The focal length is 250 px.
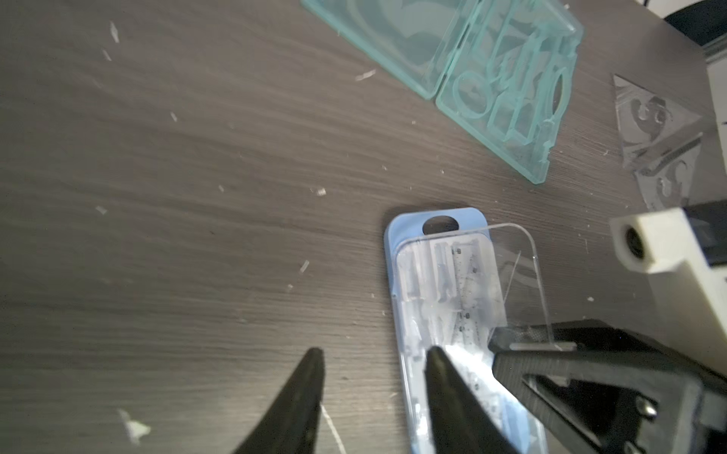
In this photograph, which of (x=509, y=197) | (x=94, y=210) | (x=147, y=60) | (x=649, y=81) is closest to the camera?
(x=94, y=210)

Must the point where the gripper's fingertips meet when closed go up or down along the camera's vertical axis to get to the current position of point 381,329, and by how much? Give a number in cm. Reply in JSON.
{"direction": "down", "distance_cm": 3.1}

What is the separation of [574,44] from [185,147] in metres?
0.486

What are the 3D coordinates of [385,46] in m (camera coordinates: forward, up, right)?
(0.246, 0.157, 0.017)

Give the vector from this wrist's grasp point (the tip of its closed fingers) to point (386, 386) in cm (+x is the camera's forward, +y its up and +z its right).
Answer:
(10.2, -7.0, 1.5)

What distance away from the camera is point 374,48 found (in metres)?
0.242

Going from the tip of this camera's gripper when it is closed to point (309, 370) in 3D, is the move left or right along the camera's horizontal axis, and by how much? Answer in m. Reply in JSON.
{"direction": "left", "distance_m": 0.021}

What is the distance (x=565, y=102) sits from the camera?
1.066 feet

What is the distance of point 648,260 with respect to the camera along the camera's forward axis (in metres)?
0.138

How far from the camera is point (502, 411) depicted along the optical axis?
0.204 meters

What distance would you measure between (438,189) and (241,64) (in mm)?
193

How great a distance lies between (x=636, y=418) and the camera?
0.374ft

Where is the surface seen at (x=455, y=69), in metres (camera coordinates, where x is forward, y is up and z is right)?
(0.272, 0.151, 0.095)

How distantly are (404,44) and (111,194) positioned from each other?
266 millimetres

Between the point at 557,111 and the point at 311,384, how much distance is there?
15.31 inches

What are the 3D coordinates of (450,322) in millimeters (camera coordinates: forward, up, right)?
(203, -77, 67)

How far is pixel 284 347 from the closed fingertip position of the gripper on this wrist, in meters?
0.107

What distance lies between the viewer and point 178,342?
0.159 meters

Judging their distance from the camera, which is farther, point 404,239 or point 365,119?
point 365,119

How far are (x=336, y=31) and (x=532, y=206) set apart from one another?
10.21 inches

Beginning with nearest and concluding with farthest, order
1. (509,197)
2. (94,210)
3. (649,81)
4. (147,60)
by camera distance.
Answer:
(94,210) < (147,60) < (509,197) < (649,81)

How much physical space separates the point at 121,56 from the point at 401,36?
0.229m

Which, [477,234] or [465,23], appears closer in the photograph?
[477,234]

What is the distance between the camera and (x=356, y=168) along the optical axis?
0.217m

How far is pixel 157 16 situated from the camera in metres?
0.185

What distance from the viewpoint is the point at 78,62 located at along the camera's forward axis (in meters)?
0.165

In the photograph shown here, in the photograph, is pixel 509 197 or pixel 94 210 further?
pixel 509 197
